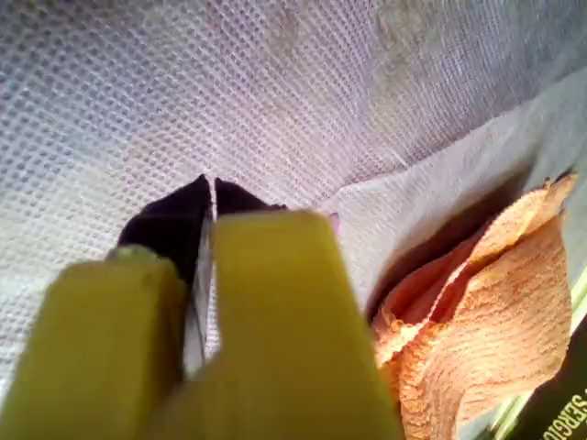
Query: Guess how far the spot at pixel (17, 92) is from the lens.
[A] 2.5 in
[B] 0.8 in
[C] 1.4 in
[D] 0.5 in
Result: [A]
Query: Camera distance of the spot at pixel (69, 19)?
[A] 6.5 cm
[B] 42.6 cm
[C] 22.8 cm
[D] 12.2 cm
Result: [A]
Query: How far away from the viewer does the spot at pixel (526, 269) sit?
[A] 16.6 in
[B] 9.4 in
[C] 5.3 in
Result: [B]
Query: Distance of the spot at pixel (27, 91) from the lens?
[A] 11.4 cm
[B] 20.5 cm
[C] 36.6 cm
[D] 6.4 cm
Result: [D]
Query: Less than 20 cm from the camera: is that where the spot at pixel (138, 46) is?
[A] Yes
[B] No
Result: [A]
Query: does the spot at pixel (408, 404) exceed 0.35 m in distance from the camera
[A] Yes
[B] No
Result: [B]
